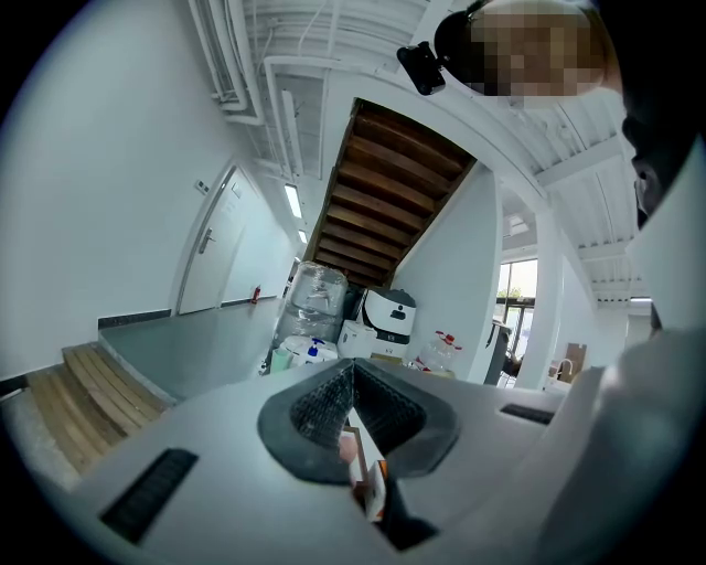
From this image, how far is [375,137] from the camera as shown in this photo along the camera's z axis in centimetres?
127.6

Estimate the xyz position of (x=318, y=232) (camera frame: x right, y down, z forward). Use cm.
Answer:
(-46.6, -63.0, 217.7)

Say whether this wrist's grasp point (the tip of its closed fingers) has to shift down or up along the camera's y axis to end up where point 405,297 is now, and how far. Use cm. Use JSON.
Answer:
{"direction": "down", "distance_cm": 13.1}

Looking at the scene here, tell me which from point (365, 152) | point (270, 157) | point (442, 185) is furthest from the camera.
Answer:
point (270, 157)

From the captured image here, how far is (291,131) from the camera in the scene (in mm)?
1320

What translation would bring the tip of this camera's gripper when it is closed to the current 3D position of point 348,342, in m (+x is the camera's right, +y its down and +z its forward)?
(-0.044, 0.427, 1.094)

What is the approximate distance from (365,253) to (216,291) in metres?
2.344

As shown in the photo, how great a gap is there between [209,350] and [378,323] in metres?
1.651

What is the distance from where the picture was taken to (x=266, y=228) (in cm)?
312.8

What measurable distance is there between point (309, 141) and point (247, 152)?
2.911 feet

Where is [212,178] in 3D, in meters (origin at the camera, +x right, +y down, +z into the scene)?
(-1.547, -1.112, 1.341)

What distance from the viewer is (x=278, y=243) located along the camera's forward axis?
13.017 feet

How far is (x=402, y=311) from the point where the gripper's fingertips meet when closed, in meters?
1.517

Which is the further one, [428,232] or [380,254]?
[380,254]

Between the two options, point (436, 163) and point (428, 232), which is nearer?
point (436, 163)

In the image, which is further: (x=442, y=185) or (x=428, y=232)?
(x=428, y=232)

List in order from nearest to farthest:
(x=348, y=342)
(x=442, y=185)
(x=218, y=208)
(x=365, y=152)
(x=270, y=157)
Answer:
(x=348, y=342) < (x=365, y=152) < (x=442, y=185) < (x=218, y=208) < (x=270, y=157)

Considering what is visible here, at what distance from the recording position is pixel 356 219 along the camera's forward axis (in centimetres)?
195.6

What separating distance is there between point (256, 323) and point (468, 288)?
2.865 metres

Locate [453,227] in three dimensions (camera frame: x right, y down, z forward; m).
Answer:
(1.042, -0.527, 1.526)

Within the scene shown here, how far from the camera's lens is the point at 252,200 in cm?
227.5

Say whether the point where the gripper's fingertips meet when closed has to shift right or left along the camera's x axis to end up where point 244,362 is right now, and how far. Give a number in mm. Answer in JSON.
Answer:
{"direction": "left", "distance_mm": 1071}

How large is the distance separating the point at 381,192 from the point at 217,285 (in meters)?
2.597

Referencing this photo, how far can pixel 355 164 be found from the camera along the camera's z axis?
1.526 metres

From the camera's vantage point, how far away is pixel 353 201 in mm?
1737

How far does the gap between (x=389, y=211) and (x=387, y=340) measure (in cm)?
138.4

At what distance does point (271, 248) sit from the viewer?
12.360 feet
